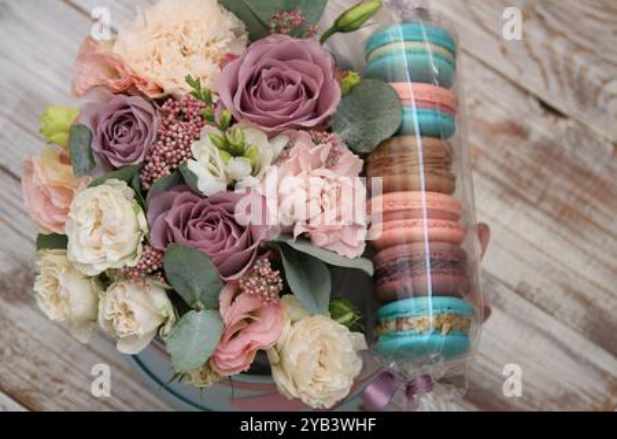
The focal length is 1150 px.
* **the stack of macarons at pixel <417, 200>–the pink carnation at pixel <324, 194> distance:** 5.5cm.
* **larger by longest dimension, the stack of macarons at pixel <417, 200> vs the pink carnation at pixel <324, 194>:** The stack of macarons.
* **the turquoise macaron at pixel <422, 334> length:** 4.6cm.
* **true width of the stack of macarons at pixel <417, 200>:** 4.4cm.
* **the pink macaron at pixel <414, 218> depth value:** 56.9cm.
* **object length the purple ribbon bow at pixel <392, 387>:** 3.9cm.
